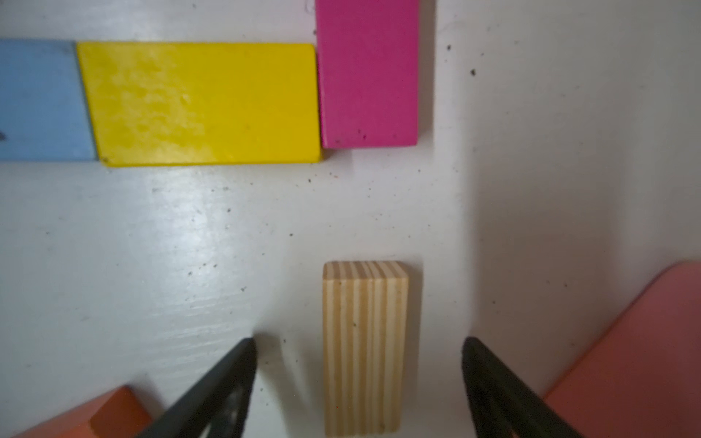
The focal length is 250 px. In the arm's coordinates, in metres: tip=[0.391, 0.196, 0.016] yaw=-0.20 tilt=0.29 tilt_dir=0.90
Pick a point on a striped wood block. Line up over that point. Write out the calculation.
Striped wood block: pixel (363, 341)
Going straight down, the gripper lands at: (358, 354)
Gap right in the picture ≈ 0.001 m
Gap up in the picture ≈ 0.008 m
Picture right, in the arm's axes = (cos(yaw), sin(yaw)) = (cos(-0.20), sin(-0.20)) = (0.980, -0.199)
Picture up, in the arm's axes = (-sin(yaw), cos(yaw)) = (0.199, 0.980)
Move = gap right · picture right + gap up · picture up = 0.001 · (0.980, -0.199) + 0.008 · (0.199, 0.980) = (0.003, 0.008) m
Target = tip + move = (0.391, 0.196) + (0.003, 0.008) = (0.394, 0.204) m
Length of the move = √(0.003² + 0.008²) = 0.009 m
Lined up before moving (within 0.02 m)? 0.009 < 0.02, so yes
